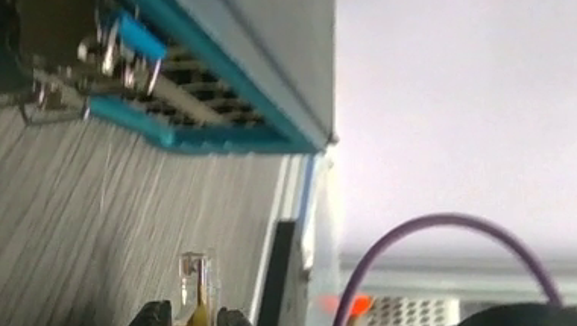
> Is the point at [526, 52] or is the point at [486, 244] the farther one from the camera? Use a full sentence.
Depth comparison of the point at [526, 52] and the point at [486, 244]: the farther is the point at [486, 244].
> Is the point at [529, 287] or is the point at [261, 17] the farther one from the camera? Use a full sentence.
Depth comparison of the point at [529, 287] and the point at [261, 17]: the farther is the point at [529, 287].
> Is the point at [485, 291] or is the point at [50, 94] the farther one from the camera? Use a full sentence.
Depth comparison of the point at [485, 291] and the point at [50, 94]: the farther is the point at [485, 291].
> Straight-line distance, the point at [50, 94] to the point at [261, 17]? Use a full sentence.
The segment joining the point at [50, 94] and the point at [261, 17] has a length of 32 mm.
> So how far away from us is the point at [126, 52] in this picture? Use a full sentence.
The distance between the lens and the point at [126, 52] is 66 mm.
